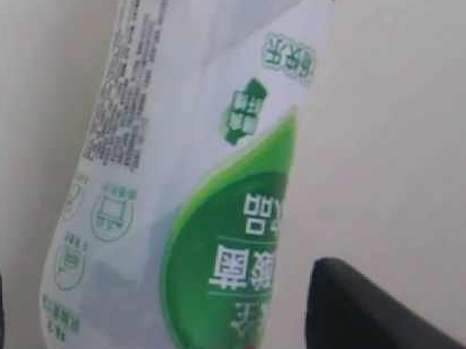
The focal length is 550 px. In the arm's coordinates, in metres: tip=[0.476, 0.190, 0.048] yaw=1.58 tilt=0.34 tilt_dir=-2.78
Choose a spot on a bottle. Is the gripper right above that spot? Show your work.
Bottle: at (189, 178)
Spot straight below the gripper: (162, 291)
Gap right in the picture ≈ 0.006 m
Gap up in the picture ≈ 0.025 m
Picture right, in the arm's axes = (cos(yaw), sin(yaw)) = (cos(1.58), sin(1.58)) = (-0.009, 1.000)
Picture up, in the arm's axes = (-sin(yaw), cos(yaw)) = (-1.000, -0.009)
Move = gap right · picture right + gap up · picture up = 0.006 · (-0.009, 1.000) + 0.025 · (-1.000, -0.009) = (-0.025, 0.006) m
New position = tip + move = (0.476, 0.190) + (-0.025, 0.006) = (0.451, 0.196) m
Length of the move = √((-0.025)² + 0.006²) = 0.026 m
Lined up (within 0.02 m)? 0.026 ≥ 0.02, so no
